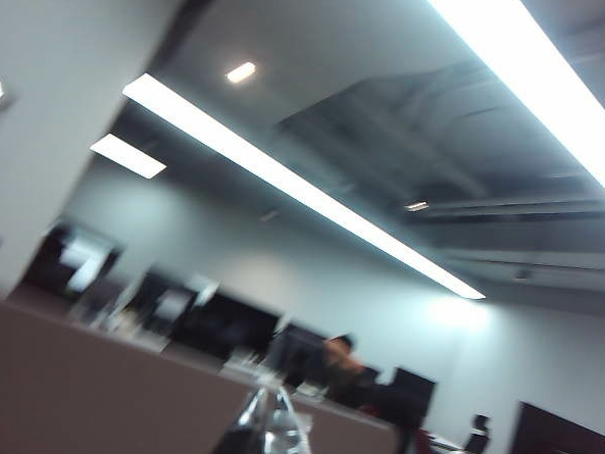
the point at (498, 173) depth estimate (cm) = 336
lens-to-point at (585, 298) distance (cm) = 437
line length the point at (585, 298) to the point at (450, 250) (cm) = 131
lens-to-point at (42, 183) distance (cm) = 232
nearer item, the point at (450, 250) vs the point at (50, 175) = point at (50, 175)
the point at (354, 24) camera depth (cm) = 228
